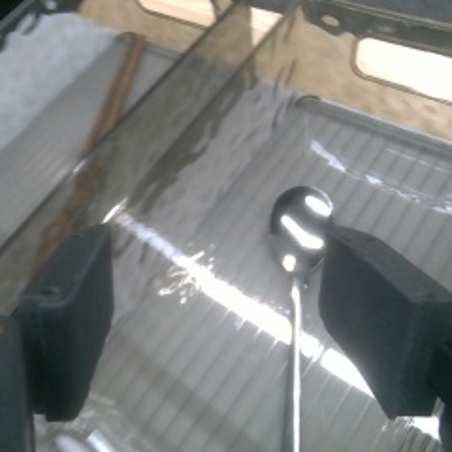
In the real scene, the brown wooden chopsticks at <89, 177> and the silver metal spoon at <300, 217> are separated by 12 centimeters, point to point.
